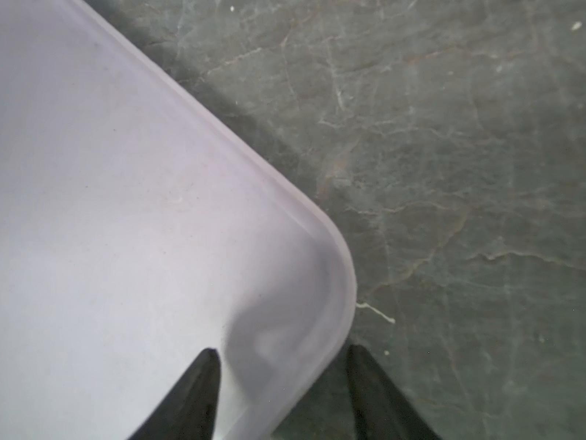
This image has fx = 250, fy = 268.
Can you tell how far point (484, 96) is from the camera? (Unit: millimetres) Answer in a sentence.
Looking through the camera, point (484, 96) is about 97 mm away.

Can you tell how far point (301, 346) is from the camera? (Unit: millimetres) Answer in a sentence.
Looking through the camera, point (301, 346) is about 100 mm away.

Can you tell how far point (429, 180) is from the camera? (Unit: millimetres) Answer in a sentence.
Looking through the camera, point (429, 180) is about 98 mm away.

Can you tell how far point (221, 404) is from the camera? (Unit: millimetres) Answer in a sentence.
Looking through the camera, point (221, 404) is about 103 mm away.

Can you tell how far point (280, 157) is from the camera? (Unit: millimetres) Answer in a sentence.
Looking through the camera, point (280, 157) is about 106 mm away.

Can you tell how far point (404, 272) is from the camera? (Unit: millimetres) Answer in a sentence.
Looking through the camera, point (404, 272) is about 97 mm away.

